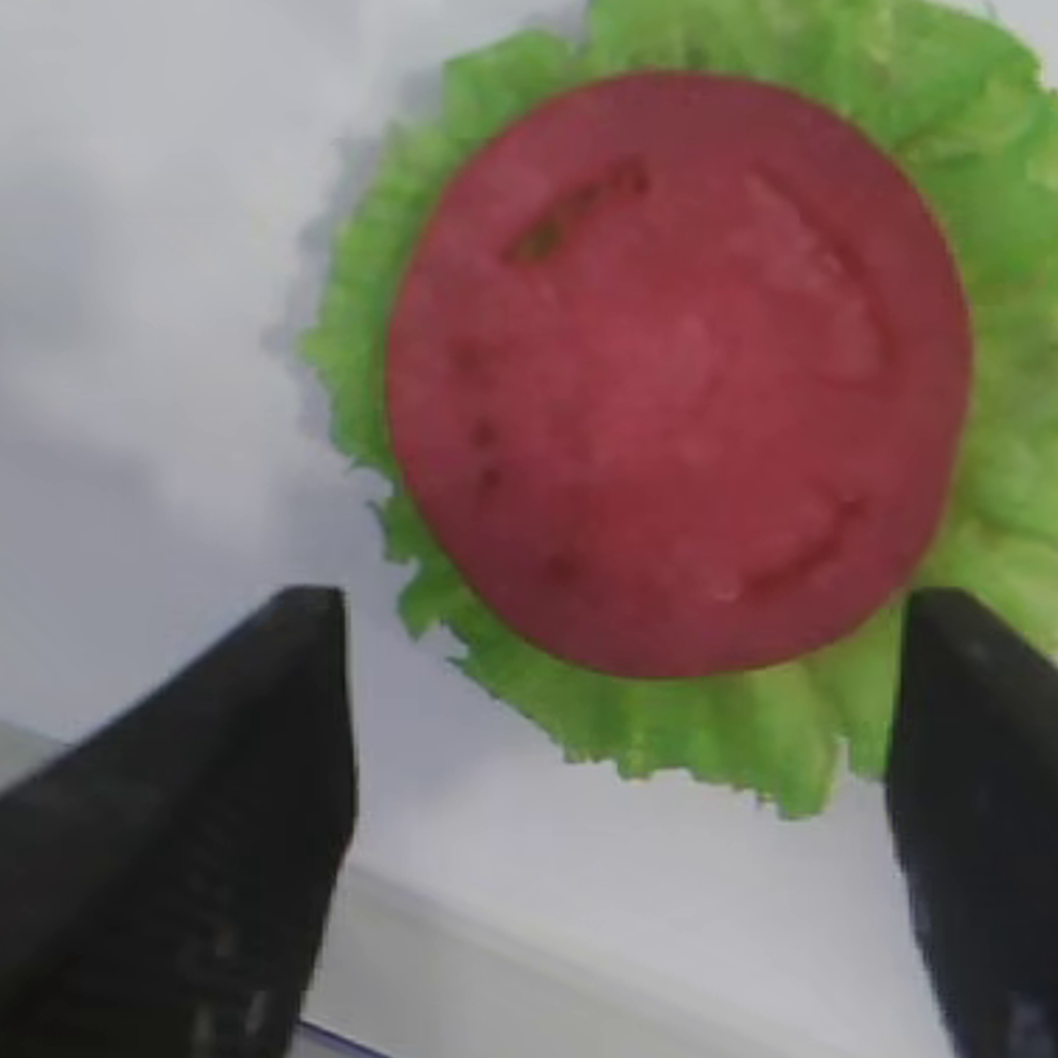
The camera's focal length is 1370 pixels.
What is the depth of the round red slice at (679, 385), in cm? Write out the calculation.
Actual size ≈ 8.2 cm
Endpoints: (679, 74), (679, 674)
Apparent size = 674 − 74 = 600 px
Distance = focal length × actual size ÷ apparent size = 1370 × 8.2 ÷ 600 = 18.7 cm
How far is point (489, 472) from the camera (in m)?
0.186
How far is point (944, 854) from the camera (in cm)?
11.7
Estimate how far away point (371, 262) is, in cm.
19.8
